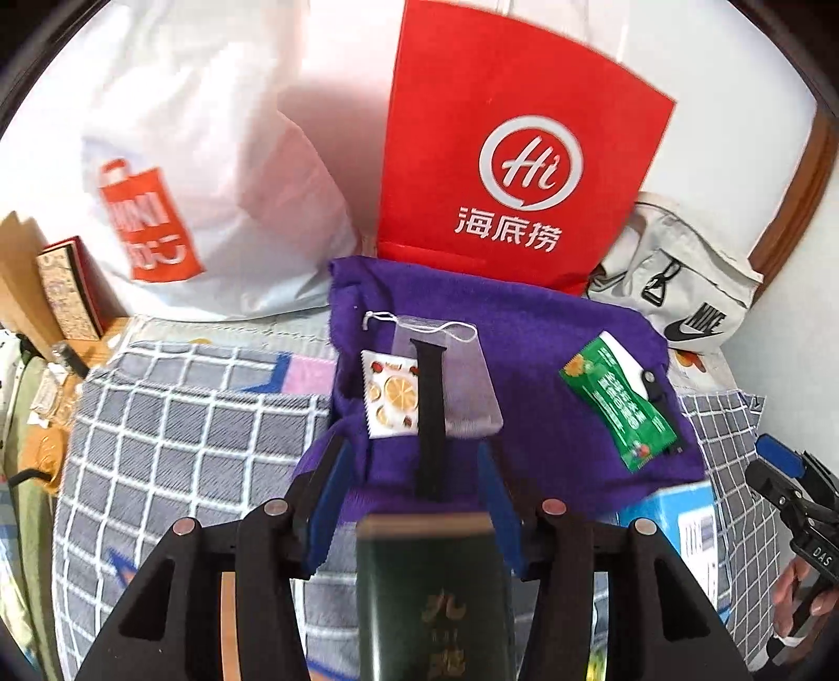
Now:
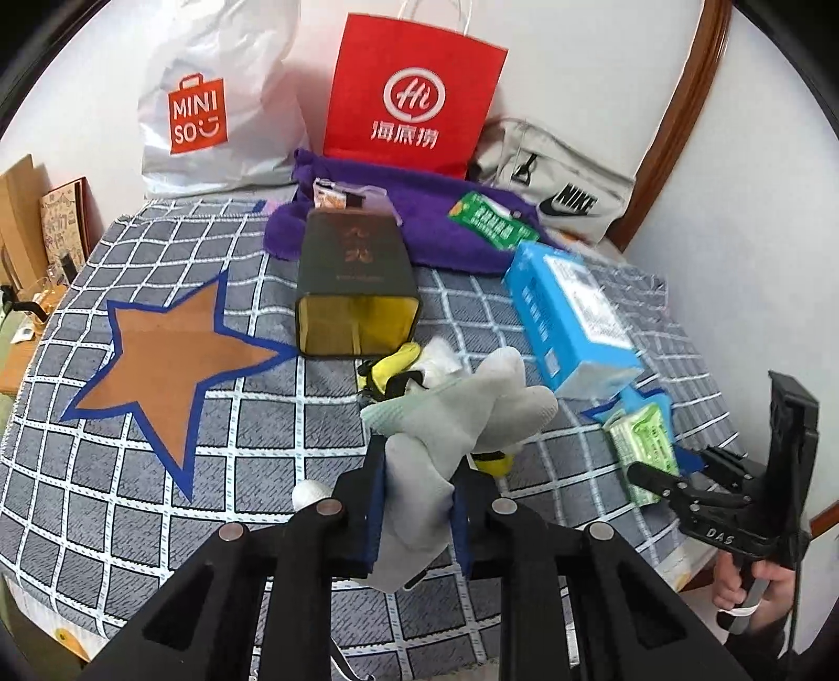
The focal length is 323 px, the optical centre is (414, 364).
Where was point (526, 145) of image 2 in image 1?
[667, 247]
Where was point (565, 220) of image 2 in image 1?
[687, 342]
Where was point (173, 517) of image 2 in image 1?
out of view
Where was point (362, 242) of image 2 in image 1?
[452, 629]
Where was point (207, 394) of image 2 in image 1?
out of view
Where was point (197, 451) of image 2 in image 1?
out of view
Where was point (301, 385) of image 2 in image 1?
out of view
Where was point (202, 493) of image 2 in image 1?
out of view
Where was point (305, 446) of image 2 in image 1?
out of view
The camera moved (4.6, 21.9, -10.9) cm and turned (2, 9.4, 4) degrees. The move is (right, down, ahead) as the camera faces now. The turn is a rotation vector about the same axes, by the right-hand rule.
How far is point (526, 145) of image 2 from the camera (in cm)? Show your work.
Same point in image 1: (667, 247)
Lens distortion: too large to triangulate
Depth ≈ 41.7 cm
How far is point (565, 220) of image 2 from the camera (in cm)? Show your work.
Same point in image 1: (687, 342)
Lens distortion: too large to triangulate
Depth ≈ 49.8 cm
